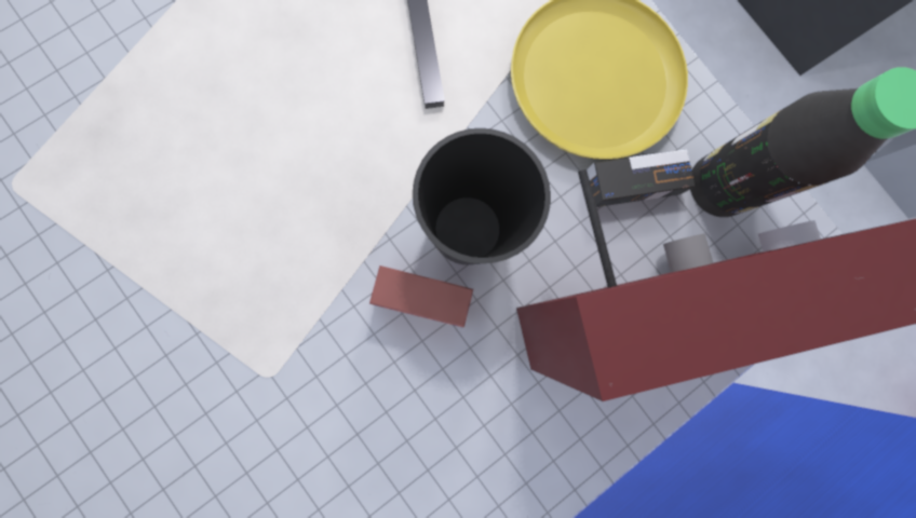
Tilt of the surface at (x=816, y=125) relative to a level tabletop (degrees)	67°
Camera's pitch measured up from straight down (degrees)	8°
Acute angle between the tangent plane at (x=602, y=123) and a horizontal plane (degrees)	0°
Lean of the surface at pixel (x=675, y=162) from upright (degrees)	90°
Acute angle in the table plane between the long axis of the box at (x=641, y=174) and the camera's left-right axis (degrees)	9°
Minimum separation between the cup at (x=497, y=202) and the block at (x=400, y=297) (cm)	1.4 centimetres
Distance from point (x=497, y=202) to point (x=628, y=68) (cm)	15.3 centimetres
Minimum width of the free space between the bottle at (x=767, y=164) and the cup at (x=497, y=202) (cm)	13.5 centimetres
